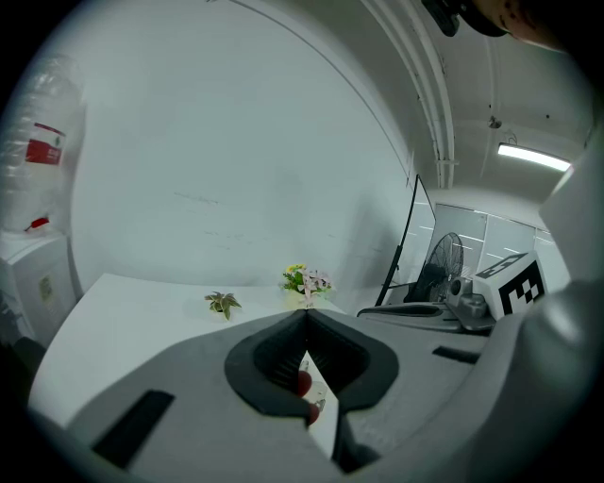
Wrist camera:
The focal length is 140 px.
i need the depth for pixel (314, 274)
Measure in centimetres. about 49.7 cm
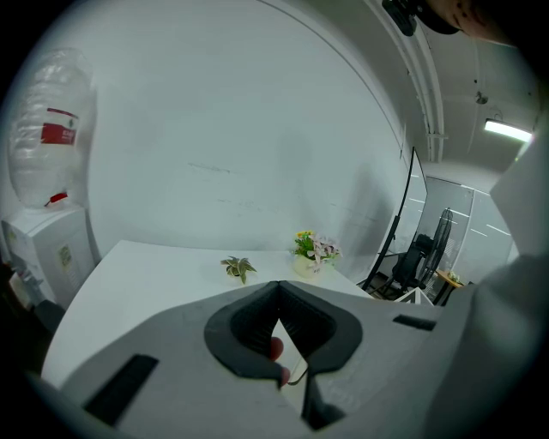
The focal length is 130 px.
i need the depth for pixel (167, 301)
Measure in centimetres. about 21.1 cm
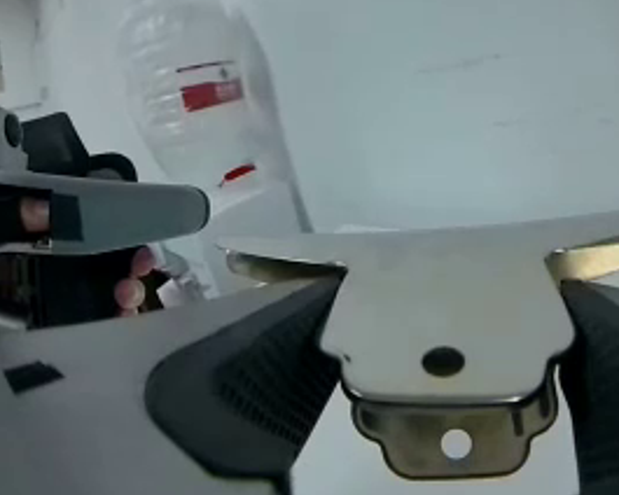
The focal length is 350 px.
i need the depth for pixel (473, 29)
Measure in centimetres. about 45.3 cm
